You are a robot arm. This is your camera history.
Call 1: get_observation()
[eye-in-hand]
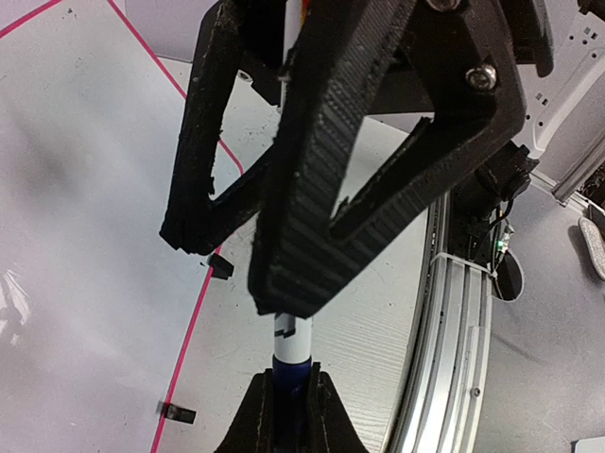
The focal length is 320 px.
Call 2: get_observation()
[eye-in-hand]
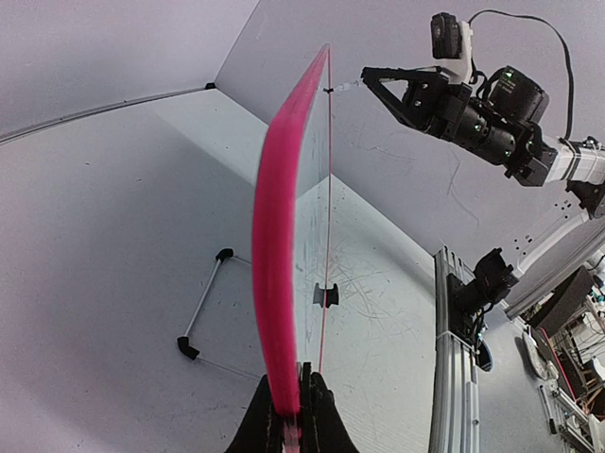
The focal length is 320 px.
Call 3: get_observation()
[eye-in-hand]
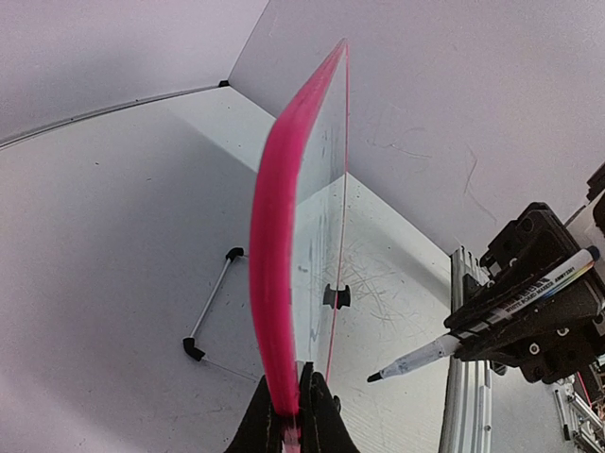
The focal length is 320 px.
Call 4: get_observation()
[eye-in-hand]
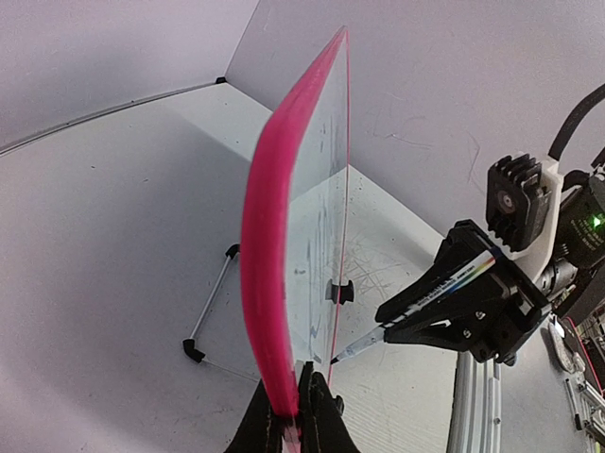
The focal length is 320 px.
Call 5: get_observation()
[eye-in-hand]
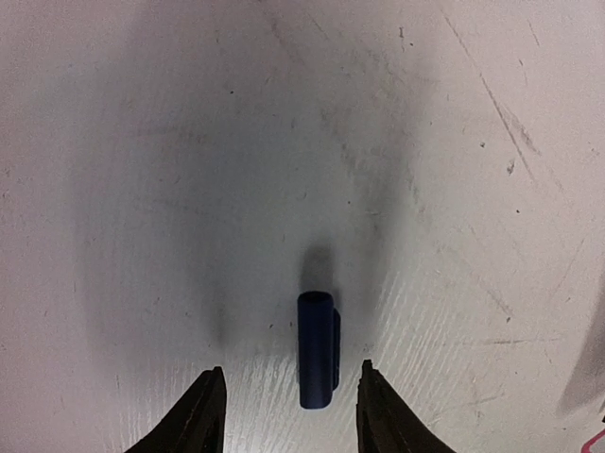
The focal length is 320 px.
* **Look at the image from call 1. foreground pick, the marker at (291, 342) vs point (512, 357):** The marker at (291, 342)
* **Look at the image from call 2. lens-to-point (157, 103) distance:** 57 cm
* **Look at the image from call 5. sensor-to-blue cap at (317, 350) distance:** 10 cm
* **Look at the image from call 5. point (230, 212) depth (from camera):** 10 cm
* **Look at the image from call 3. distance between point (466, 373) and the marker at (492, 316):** 43 cm
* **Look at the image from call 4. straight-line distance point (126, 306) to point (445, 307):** 28 cm
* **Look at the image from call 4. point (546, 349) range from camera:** 60 cm
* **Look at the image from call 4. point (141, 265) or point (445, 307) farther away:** Point (141, 265)
